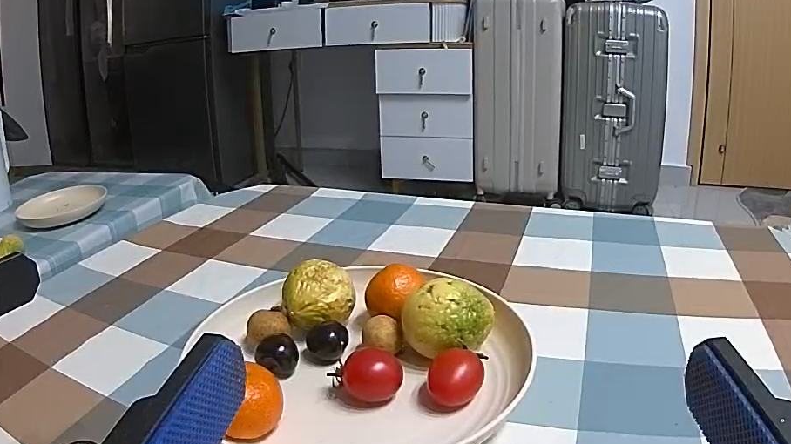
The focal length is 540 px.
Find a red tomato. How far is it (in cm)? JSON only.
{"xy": [457, 373], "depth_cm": 26.2}
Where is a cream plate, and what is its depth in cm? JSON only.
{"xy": [327, 439], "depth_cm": 23.9}
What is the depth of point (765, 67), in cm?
200.9
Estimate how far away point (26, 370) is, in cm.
25.6
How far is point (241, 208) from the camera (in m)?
0.58
